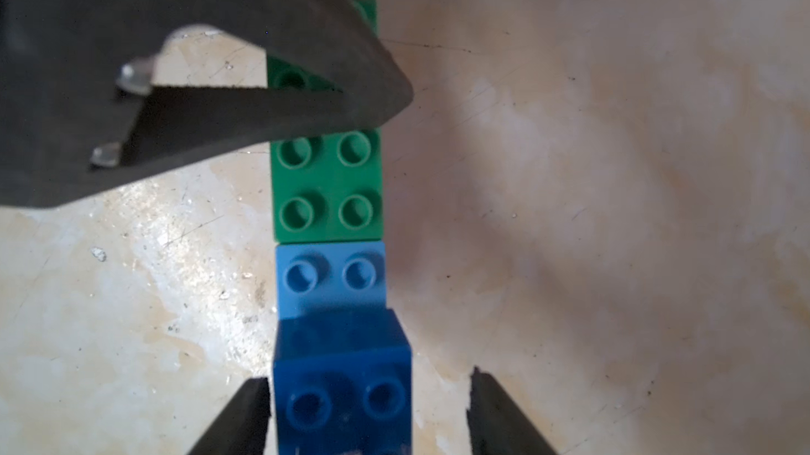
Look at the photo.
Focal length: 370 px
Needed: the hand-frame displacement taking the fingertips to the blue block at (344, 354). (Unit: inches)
Left: 0.2 in, up: 0.6 in, forward: 0.1 in.
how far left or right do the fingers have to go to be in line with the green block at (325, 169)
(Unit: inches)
Left: 0.5 in.
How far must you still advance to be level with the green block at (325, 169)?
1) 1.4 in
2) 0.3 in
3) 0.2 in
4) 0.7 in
1) 1.4 in
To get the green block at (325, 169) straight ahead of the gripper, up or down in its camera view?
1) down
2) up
2) up
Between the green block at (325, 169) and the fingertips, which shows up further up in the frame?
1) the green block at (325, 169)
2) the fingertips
1) the green block at (325, 169)
